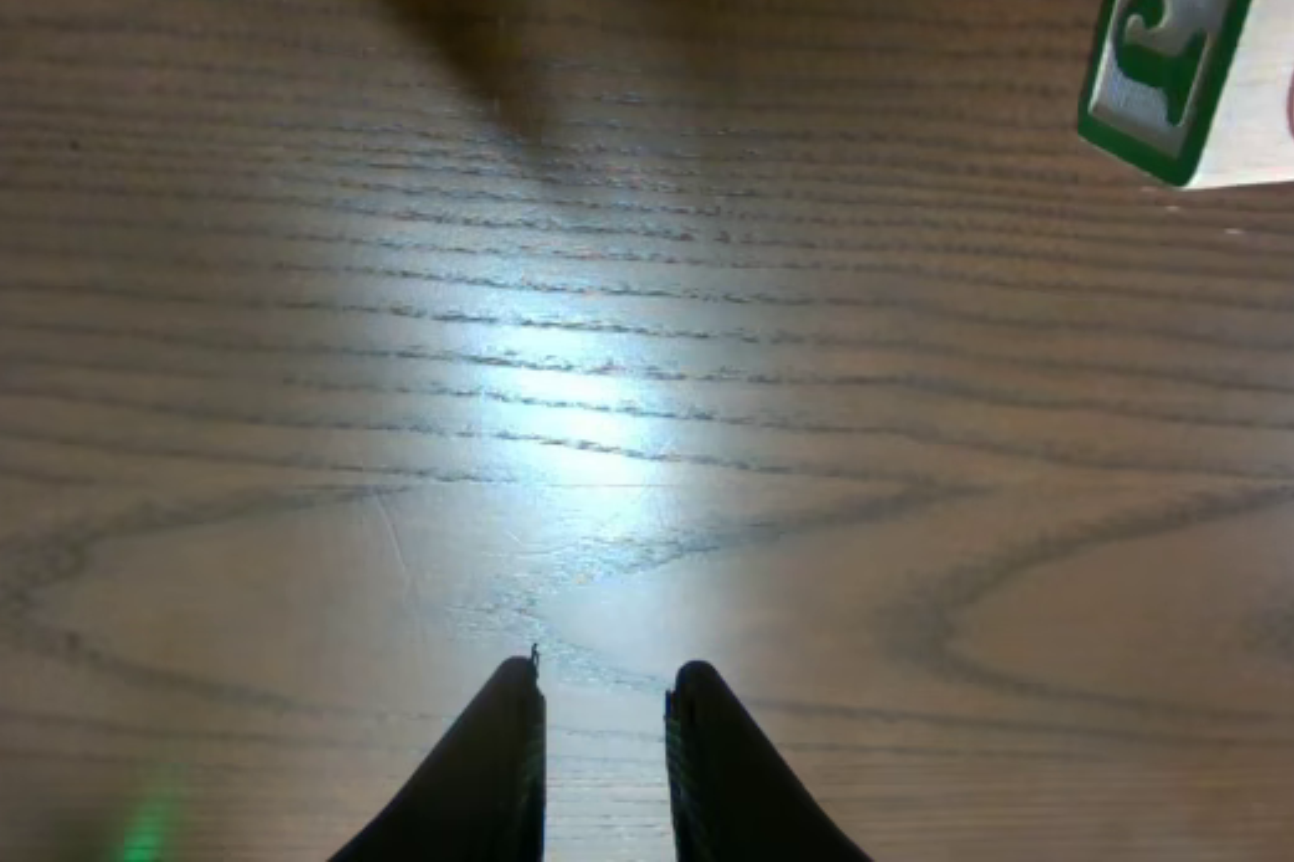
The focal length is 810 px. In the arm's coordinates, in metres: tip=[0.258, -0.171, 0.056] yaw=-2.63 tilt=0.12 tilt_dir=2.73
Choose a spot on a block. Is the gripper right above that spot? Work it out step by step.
Block: at (1238, 93)
Going straight down, the gripper lands at: (577, 404)
Offset right in the image ≈ 0.080 m
Offset up in the image ≈ 0.062 m
Image right, in the arm's axes = (cos(yaw), sin(yaw)) = (cos(-2.63), sin(-2.63)) = (-0.872, -0.490)
Image up, in the arm's axes = (-sin(yaw), cos(yaw)) = (0.490, -0.872)
Move = offset right × image right + offset up × image up = 0.080 × (-0.872, -0.490) + 0.062 × (0.490, -0.872) = (-0.039, -0.093) m
Goal = tip + move = (0.258, -0.171) + (-0.039, -0.093) = (0.219, -0.264) m
Length of the move = √((-0.039)² + (-0.093)²) = 0.101 m
Lined up (within 0.02 m)? 0.101 ≥ 0.02, so no
